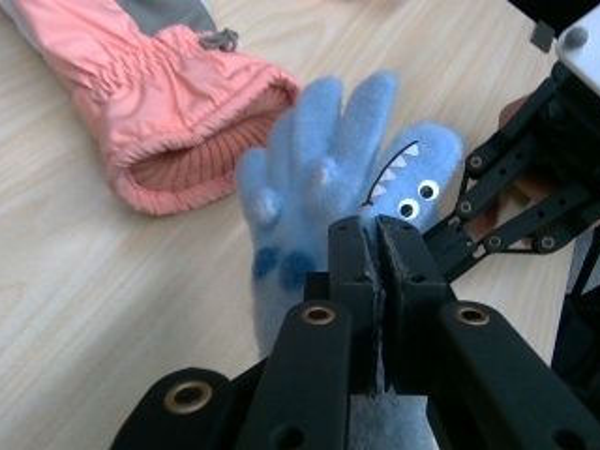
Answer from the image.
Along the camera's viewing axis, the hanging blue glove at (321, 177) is 0.124 m out.
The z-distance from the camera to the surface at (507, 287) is 0.237 m.
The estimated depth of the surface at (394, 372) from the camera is 0.079 m.
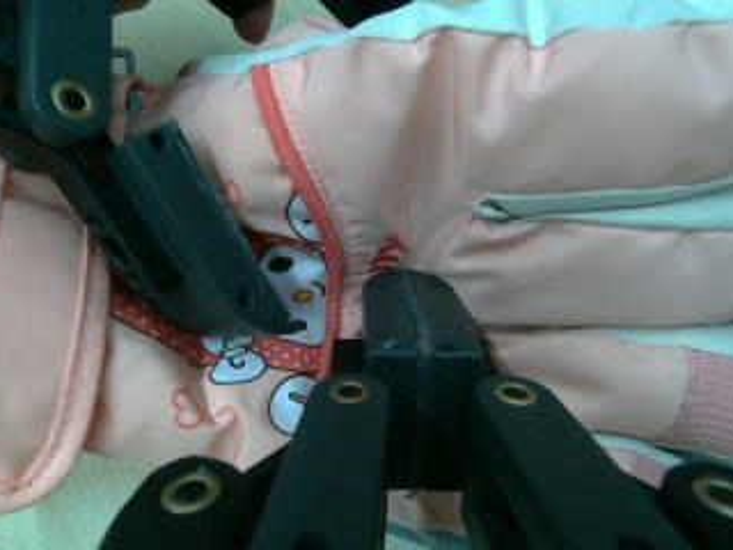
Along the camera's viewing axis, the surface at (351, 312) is 0.107 m out.
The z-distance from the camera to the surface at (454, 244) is 0.101 m.
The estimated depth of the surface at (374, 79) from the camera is 0.097 m.
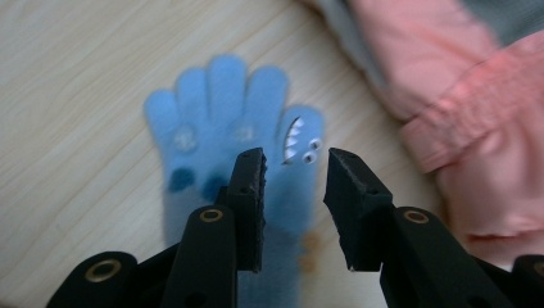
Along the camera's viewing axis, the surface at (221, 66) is 0.151 m out.
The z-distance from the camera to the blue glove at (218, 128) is 0.142 m.
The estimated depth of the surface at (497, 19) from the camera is 0.105 m.
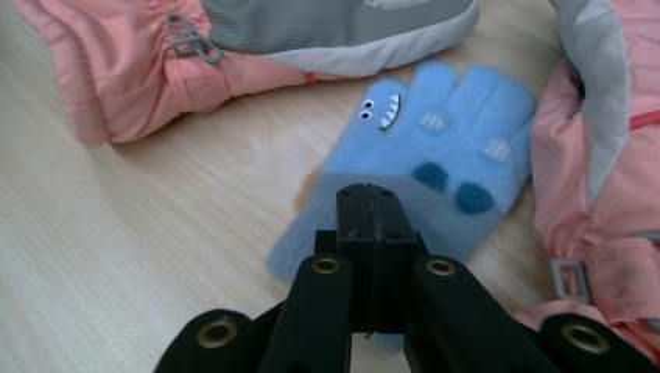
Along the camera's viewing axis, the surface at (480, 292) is 0.061 m out.
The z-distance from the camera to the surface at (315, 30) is 0.146 m.
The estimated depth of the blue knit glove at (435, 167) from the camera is 0.135 m.
